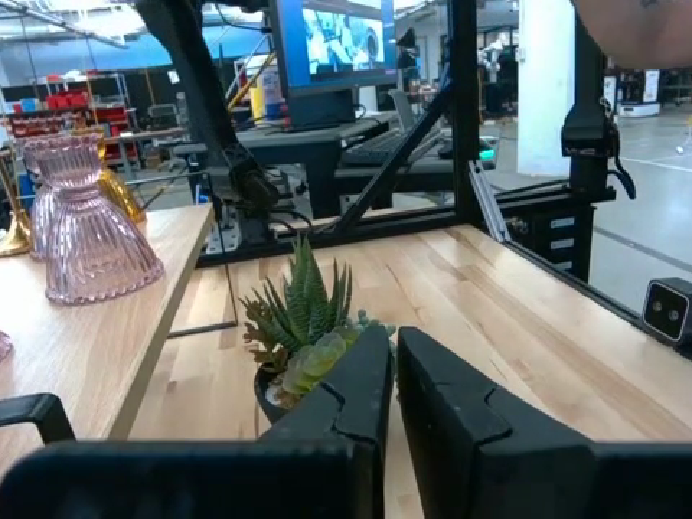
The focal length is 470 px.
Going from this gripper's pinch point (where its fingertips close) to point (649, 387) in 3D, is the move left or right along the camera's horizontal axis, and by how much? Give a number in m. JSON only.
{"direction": "right", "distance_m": 0.234}

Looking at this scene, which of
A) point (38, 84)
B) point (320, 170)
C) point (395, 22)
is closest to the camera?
point (320, 170)

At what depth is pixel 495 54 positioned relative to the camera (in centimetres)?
398.7

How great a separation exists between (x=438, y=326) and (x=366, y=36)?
102.6cm

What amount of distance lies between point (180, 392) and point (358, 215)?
0.43m

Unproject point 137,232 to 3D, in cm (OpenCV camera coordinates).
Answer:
(-13.5, -1.7, 30.4)

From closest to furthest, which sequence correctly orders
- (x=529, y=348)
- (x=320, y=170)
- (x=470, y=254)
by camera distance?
(x=529, y=348) < (x=470, y=254) < (x=320, y=170)

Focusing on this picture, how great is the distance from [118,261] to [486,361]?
1.056 ft

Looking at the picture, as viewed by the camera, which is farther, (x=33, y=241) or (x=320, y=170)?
(x=320, y=170)

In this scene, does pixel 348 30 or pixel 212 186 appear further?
pixel 348 30

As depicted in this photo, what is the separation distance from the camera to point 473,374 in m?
0.08

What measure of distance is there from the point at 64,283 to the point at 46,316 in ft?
0.08

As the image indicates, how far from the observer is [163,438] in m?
0.38

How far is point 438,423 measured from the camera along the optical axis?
0.07 metres

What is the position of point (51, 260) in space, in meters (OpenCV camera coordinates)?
(-0.179, 0.000, 0.284)

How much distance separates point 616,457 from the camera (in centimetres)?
3.5

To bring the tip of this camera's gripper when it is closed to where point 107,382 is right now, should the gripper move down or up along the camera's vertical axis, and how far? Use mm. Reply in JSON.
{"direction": "down", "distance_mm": 30}

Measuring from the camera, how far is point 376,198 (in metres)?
0.80

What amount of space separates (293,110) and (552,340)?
2.817ft

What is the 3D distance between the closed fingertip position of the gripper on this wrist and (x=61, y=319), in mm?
220

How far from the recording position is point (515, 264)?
2.035 ft

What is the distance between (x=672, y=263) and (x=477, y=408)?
8.252 ft

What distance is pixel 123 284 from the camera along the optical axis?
0.28 meters

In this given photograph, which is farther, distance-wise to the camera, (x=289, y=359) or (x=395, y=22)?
(x=395, y=22)

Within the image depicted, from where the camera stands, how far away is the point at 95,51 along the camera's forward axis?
11.672 feet

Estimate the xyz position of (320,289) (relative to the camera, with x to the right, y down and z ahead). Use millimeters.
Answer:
(-19, 22, 352)

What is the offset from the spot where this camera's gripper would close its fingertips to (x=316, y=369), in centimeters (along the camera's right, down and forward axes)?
(-3.0, 5.0, 18.8)
